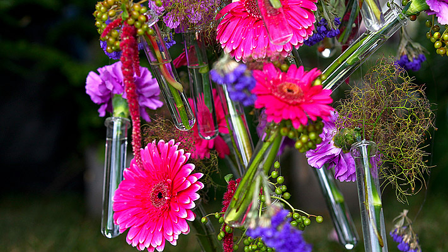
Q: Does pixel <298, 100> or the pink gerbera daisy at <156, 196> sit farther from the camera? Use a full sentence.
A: Of pixel <298, 100> and the pink gerbera daisy at <156, 196>, the one farther from the camera is the pink gerbera daisy at <156, 196>.
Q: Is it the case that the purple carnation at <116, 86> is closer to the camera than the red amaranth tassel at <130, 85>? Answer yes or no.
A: No.
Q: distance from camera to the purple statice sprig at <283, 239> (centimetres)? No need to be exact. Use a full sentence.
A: Seen from the camera, the purple statice sprig at <283, 239> lies at a depth of 50 cm.
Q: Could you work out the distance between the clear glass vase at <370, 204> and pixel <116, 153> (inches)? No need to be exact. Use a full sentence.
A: Taking depth into account, the clear glass vase at <370, 204> and pixel <116, 153> are 10 in apart.
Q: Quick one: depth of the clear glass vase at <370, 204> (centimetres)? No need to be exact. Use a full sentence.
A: From where the picture was taken, the clear glass vase at <370, 204> is about 58 cm away.
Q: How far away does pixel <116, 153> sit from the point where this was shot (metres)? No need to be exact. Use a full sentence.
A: In this image, the depth of pixel <116, 153> is roughly 0.65 m.
